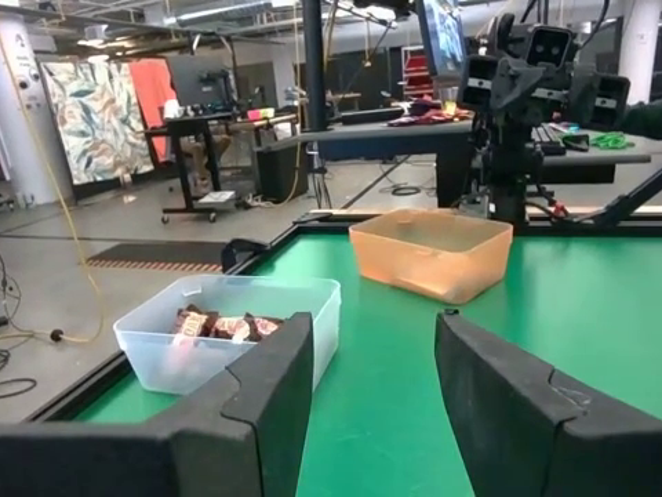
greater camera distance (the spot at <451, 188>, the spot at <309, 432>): the spot at <451, 188>
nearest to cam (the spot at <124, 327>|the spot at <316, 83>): the spot at <124, 327>
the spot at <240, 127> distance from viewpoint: 470.4 centimetres
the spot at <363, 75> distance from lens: 512.5 centimetres
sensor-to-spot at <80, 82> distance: 499.1 centimetres
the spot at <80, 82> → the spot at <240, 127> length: 196.2 centimetres
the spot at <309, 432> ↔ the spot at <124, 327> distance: 19.4 centimetres
